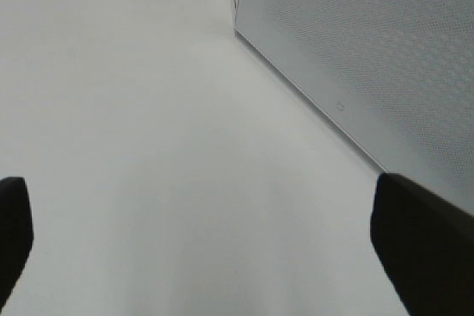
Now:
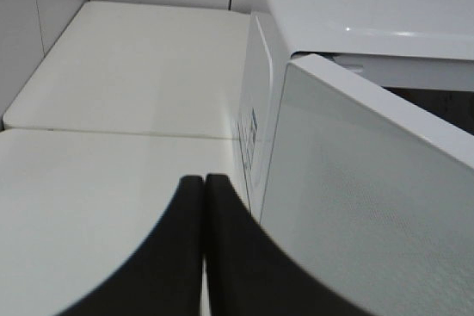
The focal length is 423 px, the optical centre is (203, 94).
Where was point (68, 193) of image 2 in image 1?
out of view
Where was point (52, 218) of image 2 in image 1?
[58, 0]
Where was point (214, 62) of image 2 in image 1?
out of view
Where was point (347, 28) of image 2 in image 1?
out of view
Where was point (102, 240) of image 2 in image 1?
[104, 16]
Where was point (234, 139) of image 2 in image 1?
out of view
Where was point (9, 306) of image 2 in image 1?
[31, 58]
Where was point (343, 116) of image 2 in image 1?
out of view
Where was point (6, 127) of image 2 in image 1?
out of view
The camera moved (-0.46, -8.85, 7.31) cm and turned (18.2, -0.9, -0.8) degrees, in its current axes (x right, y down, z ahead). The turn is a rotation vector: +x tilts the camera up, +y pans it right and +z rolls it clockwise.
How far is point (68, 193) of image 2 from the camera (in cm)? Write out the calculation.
Same point in image 1: out of view, so can't triangulate
Estimated depth ≈ 53.6 cm
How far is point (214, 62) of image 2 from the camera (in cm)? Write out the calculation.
Same point in image 1: out of view, so can't triangulate
Estimated depth ≈ 85.9 cm
